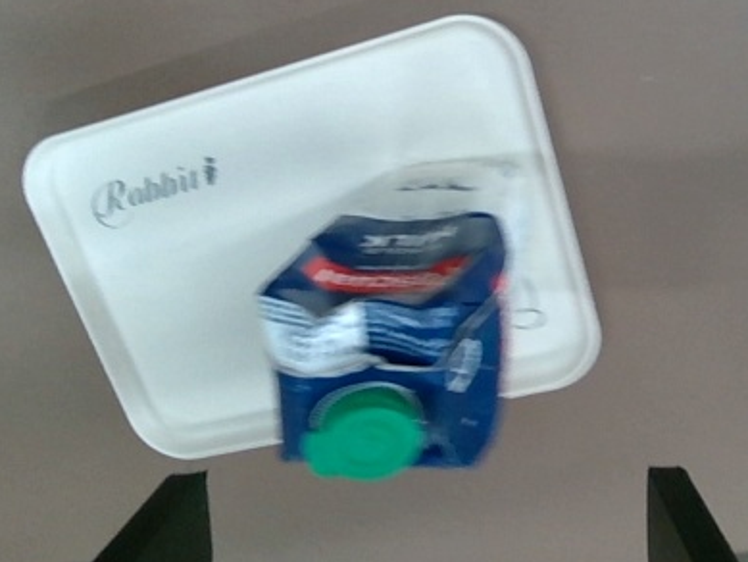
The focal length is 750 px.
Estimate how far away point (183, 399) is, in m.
0.467
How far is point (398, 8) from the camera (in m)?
0.391
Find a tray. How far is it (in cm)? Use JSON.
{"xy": [187, 283], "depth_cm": 44.2}
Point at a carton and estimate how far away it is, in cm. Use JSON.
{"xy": [387, 343], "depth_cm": 24.9}
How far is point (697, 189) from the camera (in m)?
0.402
